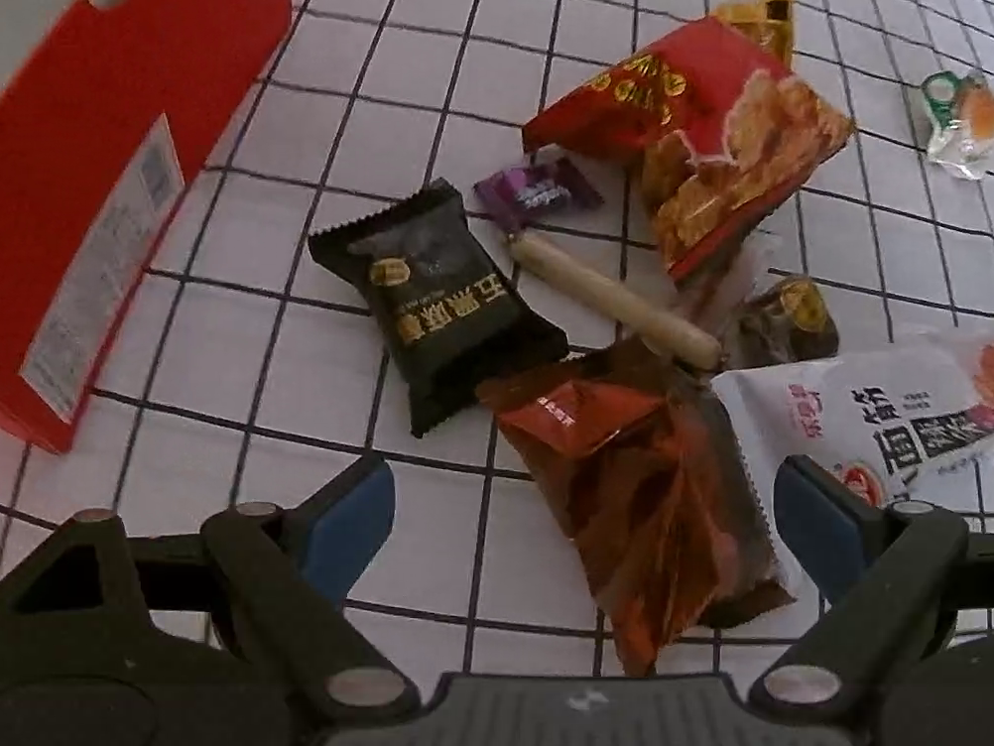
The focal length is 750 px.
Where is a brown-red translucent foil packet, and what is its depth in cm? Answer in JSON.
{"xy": [654, 503], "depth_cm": 17.3}
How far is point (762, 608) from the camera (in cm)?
19.5
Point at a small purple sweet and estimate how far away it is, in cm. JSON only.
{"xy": [540, 190], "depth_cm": 26.0}
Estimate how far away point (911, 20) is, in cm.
40.4
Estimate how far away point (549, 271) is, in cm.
25.0
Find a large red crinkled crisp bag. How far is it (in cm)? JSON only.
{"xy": [713, 146], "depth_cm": 23.1}
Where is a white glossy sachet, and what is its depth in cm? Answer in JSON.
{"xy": [892, 414], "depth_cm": 20.9}
